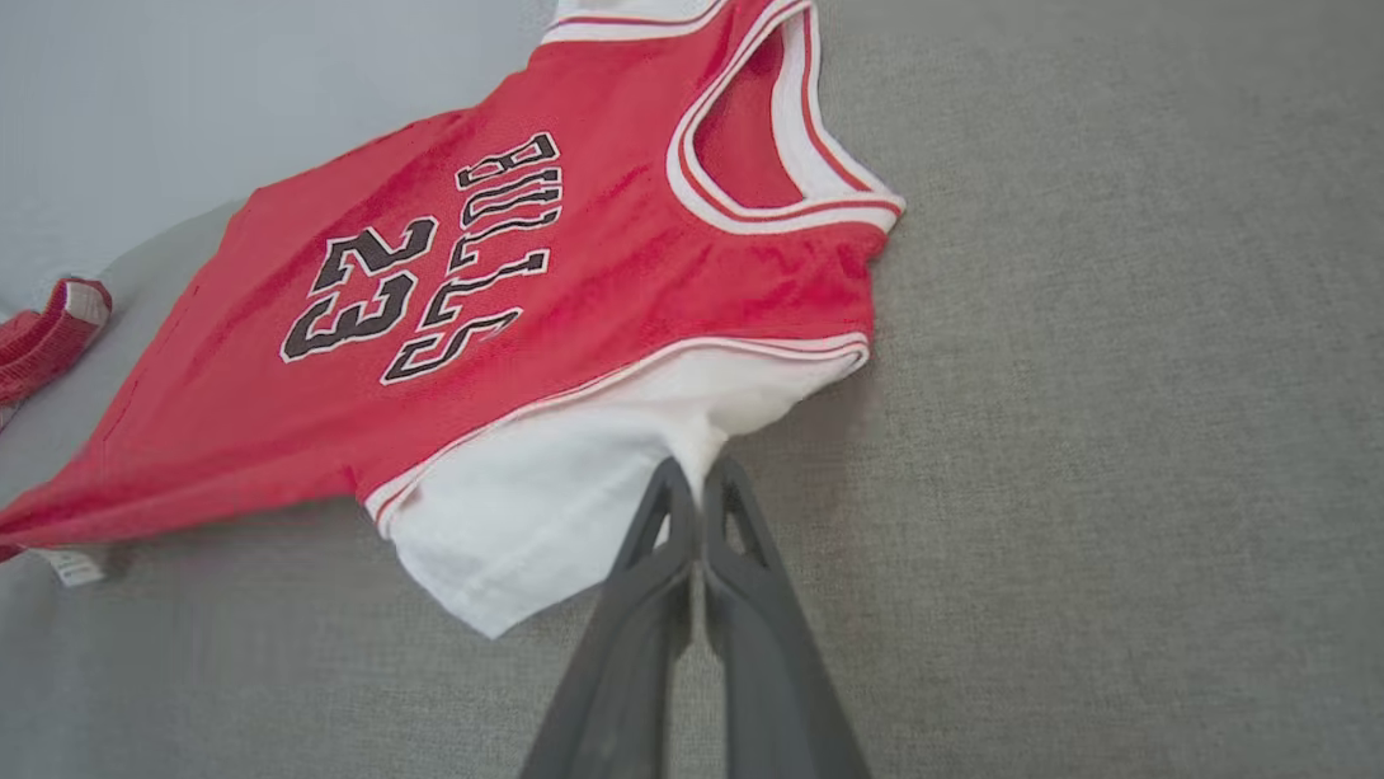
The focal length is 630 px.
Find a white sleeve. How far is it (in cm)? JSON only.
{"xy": [519, 514], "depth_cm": 15.3}
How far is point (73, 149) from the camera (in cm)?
68.5
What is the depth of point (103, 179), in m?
0.72
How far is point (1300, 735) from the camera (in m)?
0.13
